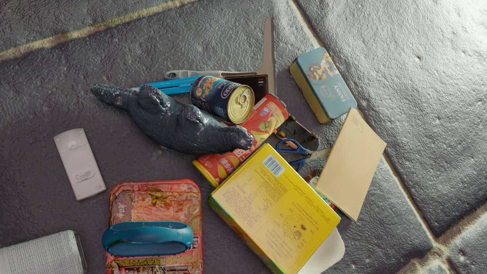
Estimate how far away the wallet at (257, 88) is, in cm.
76.0
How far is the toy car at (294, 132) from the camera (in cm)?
78.3
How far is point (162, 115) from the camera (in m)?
0.616
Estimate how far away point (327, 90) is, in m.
0.791
